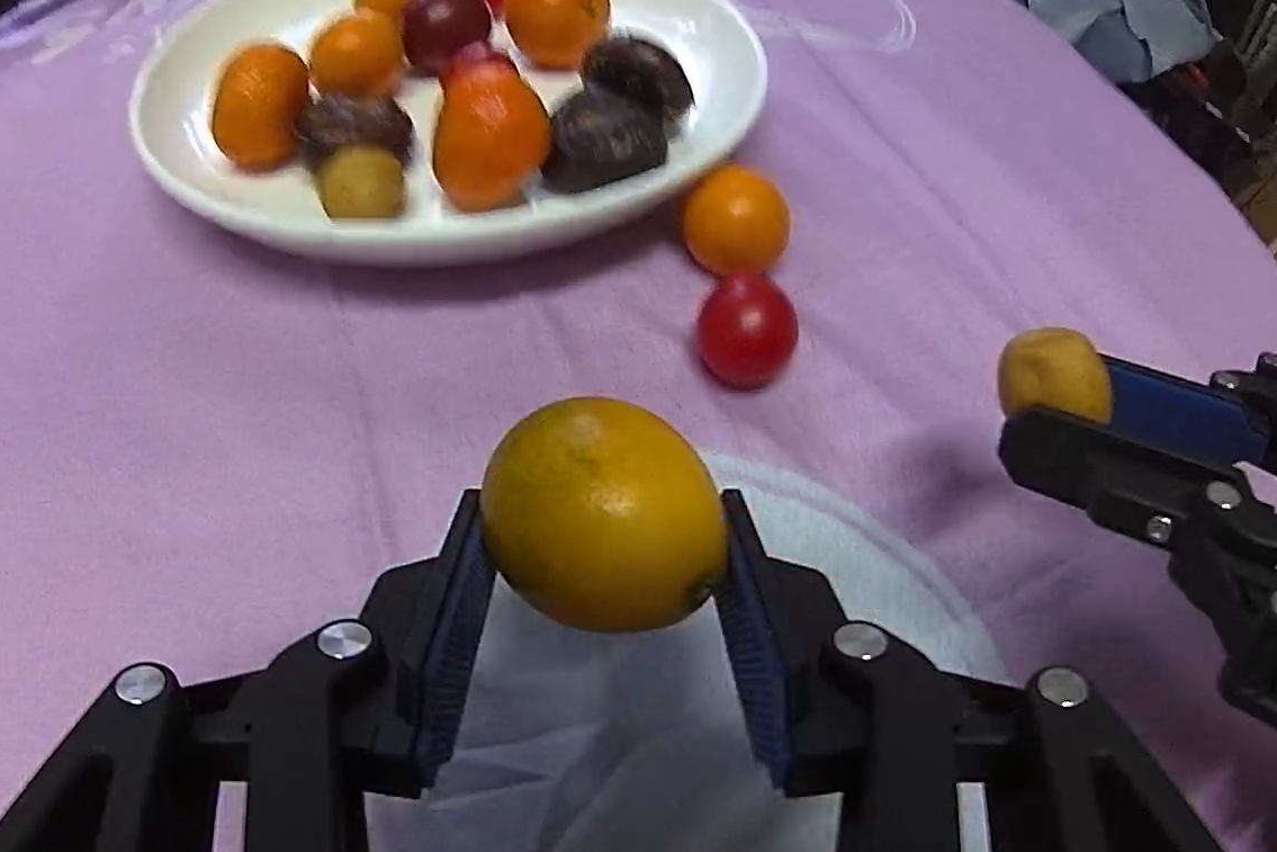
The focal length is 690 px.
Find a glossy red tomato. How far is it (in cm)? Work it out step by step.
Pixel: (744, 323)
Endpoints: (713, 375), (778, 289)
Size in pixels = √((778 − 713)² + (375 − 289)²) = 108 px
Actual size ≈ 3.0 cm
Depth = focal length × actual size ÷ size in pixels = 690 × 3.0 ÷ 108 = 19.2 cm
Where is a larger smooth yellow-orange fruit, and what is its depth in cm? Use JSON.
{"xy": [600, 505], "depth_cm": 9.6}
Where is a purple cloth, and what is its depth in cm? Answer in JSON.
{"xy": [56, 430], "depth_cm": 16.1}
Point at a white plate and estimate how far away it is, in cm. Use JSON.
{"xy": [281, 2], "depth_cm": 28.8}
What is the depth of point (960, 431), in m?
0.195
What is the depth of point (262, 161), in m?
0.219
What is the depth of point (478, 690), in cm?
14.0
